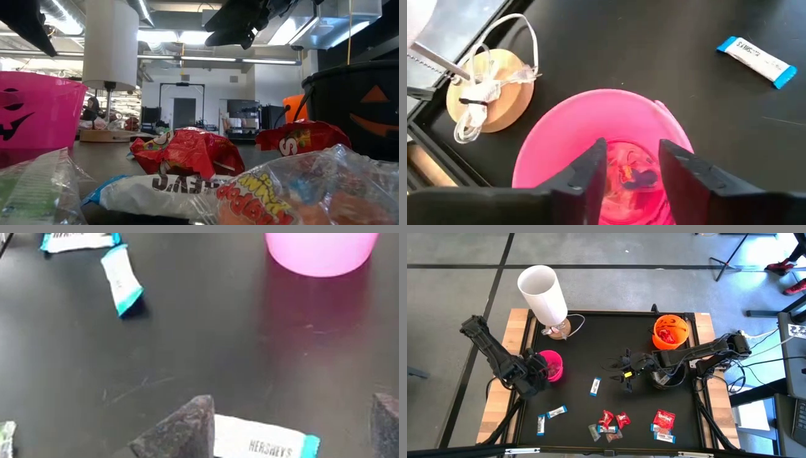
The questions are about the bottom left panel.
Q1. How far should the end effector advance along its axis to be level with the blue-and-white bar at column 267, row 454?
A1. 14.5 cm

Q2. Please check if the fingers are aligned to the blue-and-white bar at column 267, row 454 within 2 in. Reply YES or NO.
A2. NO

